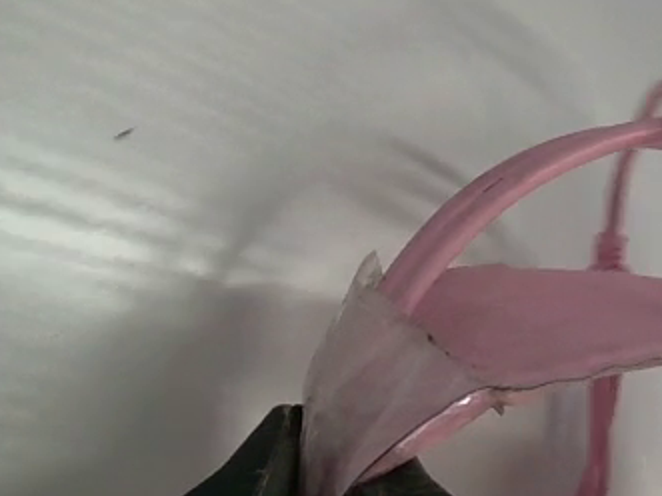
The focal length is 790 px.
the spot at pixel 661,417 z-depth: 274 mm
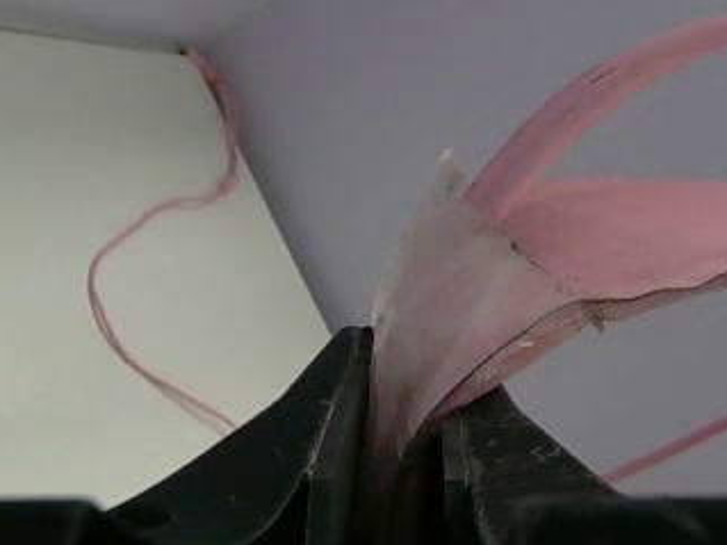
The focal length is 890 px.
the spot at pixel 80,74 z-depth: 826 mm
